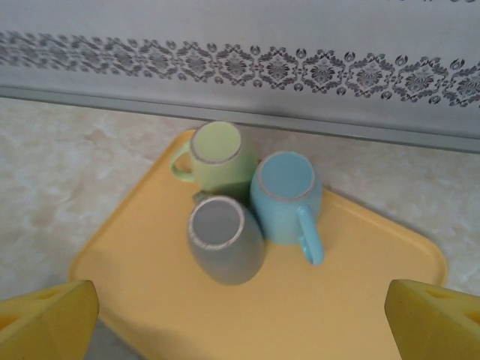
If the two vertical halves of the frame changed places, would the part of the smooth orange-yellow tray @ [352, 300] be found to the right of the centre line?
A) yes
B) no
B)

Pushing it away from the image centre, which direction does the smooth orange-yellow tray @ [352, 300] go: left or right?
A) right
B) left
A)

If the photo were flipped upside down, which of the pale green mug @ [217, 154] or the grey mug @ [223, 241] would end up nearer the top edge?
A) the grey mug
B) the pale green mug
A)

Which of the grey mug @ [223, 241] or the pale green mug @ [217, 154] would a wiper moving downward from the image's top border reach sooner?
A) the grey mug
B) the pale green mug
B)

